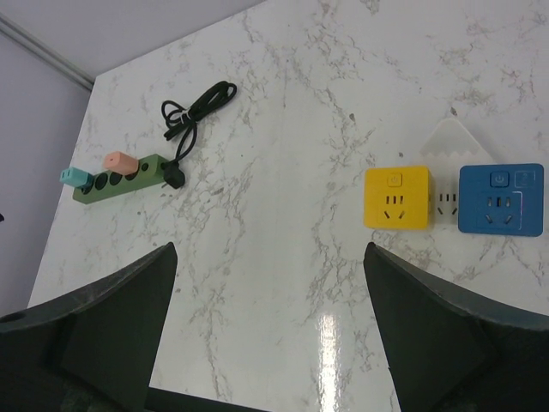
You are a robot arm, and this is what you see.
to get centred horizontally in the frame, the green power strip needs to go right.
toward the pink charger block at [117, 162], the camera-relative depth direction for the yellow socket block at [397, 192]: farther
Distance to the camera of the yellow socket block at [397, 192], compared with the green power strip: closer.
